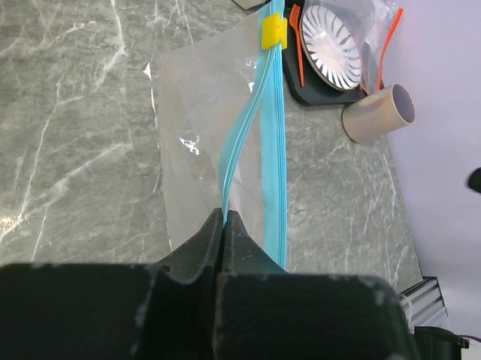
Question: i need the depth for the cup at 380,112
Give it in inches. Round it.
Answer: Looks like 22 in.

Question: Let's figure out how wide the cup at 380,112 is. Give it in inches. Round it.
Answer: Just about 3 in.

